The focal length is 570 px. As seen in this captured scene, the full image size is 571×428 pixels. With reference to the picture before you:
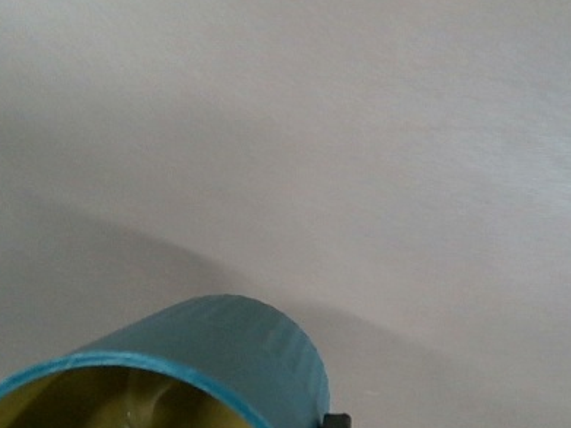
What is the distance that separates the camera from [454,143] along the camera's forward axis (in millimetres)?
249

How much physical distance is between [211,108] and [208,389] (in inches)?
6.42

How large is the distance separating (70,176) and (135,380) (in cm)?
10.4

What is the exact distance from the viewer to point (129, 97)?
0.844ft

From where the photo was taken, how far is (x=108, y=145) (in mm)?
261

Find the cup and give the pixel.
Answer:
(199, 390)

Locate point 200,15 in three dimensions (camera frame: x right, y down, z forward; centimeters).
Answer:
(-3.5, -8.4, 25.0)

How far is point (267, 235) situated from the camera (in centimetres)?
26.1

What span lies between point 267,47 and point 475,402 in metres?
0.193

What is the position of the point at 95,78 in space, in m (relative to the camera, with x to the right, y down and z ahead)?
(-0.081, -0.058, 0.257)

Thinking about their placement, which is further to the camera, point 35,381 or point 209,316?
point 209,316

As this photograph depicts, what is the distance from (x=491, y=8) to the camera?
0.240 metres

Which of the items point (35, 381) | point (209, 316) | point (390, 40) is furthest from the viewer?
point (390, 40)

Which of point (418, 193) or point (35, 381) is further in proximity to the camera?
point (418, 193)

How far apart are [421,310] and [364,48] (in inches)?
4.79

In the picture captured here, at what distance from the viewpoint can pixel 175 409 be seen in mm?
205

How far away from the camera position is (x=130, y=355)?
0.384ft

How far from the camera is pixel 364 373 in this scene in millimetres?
266
